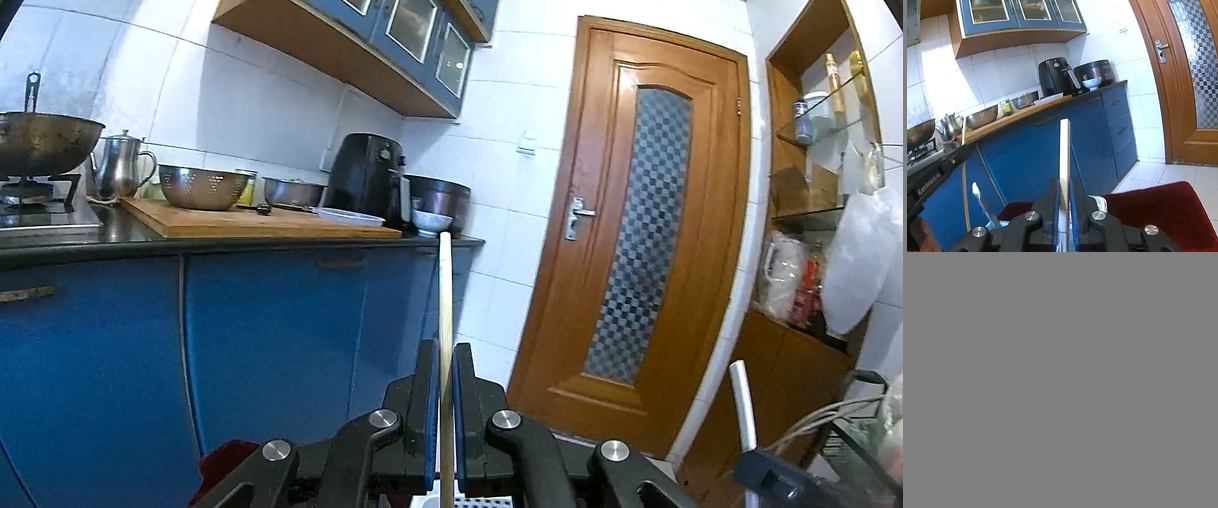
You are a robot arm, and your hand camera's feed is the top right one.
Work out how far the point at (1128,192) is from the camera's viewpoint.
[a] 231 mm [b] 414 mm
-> b
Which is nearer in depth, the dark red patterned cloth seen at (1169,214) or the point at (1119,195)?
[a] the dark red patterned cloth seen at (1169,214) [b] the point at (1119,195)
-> a
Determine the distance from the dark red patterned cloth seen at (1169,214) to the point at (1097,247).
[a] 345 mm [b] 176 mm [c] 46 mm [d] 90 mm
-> a
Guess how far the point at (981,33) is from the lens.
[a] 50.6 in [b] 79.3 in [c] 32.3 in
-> c
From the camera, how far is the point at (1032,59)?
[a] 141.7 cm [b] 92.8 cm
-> a
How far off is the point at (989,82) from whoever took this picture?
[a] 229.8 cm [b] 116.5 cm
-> b
